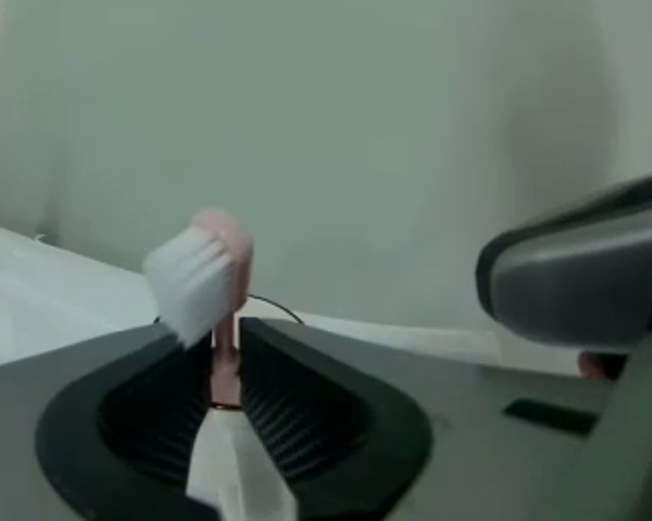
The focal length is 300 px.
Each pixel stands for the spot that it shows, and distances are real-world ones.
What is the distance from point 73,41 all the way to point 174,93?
199mm

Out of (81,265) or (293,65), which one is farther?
(293,65)

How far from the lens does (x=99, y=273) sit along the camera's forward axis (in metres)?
0.217

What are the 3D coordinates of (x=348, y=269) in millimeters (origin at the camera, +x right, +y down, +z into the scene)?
(29, 12, 420)

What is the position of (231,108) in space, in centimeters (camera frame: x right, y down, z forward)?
(-10.8, -18.3, 32.4)

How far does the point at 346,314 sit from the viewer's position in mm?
448

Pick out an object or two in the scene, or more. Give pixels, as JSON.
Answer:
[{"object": "pink toothbrush", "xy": [198, 271]}]

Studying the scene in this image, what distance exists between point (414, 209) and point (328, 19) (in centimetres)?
25.5

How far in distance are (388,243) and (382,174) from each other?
0.290 feet

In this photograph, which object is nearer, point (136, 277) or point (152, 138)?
point (136, 277)

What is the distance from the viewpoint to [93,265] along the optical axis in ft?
0.719

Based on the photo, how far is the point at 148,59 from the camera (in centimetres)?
28.5

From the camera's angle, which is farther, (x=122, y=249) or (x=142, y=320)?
(x=122, y=249)

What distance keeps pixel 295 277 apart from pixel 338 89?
24.6cm

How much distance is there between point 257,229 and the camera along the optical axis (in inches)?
15.34

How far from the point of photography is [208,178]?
0.357 metres

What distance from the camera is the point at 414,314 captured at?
0.455 metres

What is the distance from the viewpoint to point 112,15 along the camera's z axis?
0.250 meters
